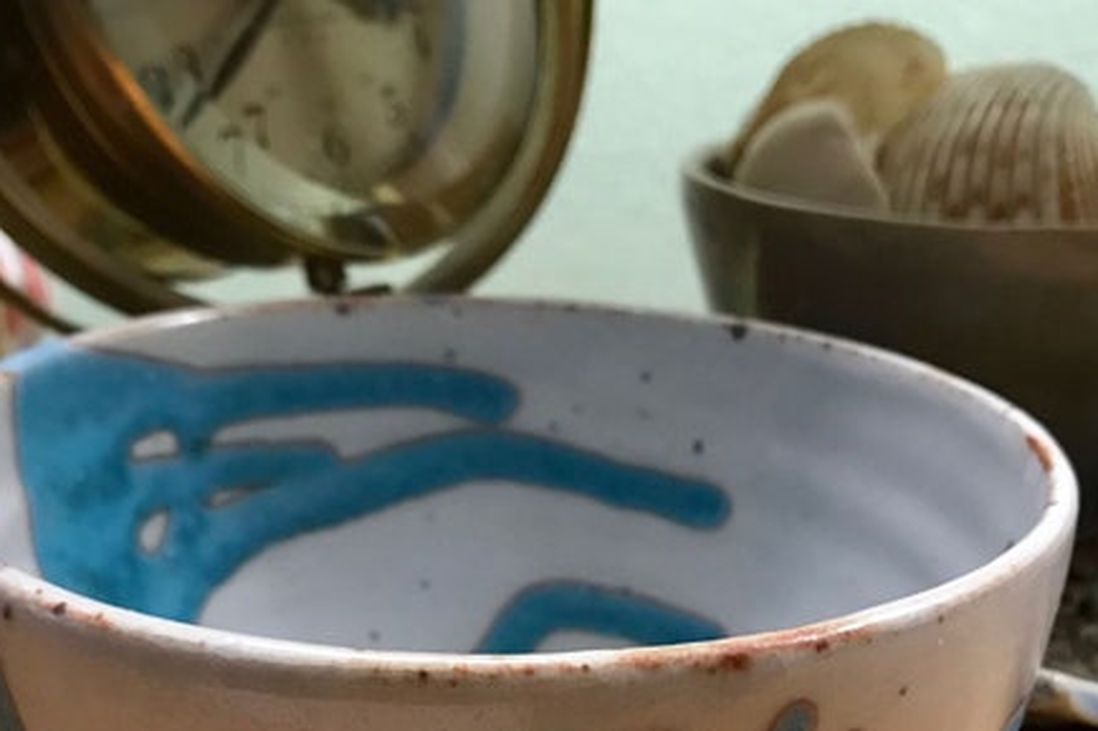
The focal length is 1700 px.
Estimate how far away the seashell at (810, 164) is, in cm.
42.8
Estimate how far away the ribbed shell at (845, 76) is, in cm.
45.7
